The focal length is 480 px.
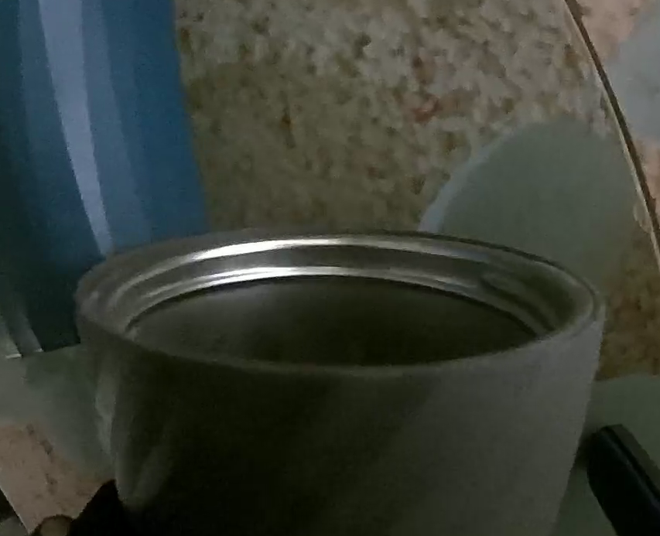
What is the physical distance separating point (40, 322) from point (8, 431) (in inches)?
6.53

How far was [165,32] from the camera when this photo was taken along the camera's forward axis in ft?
0.328

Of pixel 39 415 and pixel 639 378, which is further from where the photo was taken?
pixel 39 415

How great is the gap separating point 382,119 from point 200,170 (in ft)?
0.168

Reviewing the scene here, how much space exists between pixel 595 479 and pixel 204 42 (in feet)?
0.506

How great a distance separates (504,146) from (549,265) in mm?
29

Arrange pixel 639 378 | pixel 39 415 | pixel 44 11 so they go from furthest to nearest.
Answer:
pixel 39 415
pixel 639 378
pixel 44 11

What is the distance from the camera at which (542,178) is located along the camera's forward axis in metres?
0.096

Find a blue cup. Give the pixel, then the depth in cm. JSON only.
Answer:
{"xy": [49, 131], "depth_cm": 7.6}

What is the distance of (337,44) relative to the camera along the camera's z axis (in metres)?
0.107

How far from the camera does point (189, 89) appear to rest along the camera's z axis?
0.123m

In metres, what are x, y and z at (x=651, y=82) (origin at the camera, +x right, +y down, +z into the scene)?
(0.071, -0.044, 0.083)

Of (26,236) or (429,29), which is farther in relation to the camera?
(429,29)

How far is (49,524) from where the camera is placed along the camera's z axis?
0.229 feet

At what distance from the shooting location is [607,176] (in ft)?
0.298

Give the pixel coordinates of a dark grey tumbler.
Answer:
(344, 462)

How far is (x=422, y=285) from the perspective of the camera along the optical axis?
96mm

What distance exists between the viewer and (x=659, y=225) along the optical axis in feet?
0.288

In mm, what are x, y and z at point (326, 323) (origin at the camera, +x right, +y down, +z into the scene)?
(-1, 12, 100)
